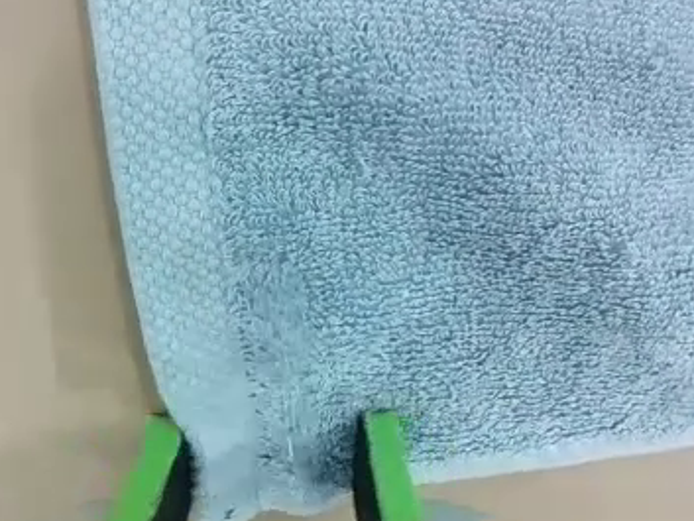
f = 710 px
Can you tell how far the spot at (136, 343) is from the camera? Answer in cm. Roughly is fine. Tell me briefly.
=> The camera is 14 cm from the spot at (136, 343).
Depth estimate for the spot at (429, 309), please. Answer in cm. Roughly is fine. Tell me briefly.
=> The depth is 15 cm.
Next, the distance between the spot at (278, 317) and the spot at (113, 234). Answer in cm. Roughly is fine. Tell me briefly.
=> My estimate is 4 cm.
distance from camera to the spot at (563, 195)? Answer in cm. Roughly is fine. Tell me briefly.
=> It's roughly 14 cm from the lens.
what is distance of the spot at (50, 207) to the camera
Answer in cm. Roughly is fine. Tell me briefly.
=> Approximately 12 cm.
Range to the spot at (278, 317)? Answer in cm. Roughly is fine. Tell me briefly.
=> 14 cm from the camera.
Give the depth of the spot at (61, 146) relative to the camera. Answer in cm. Roughly is fine. Tell me briefly.
=> The depth is 12 cm.
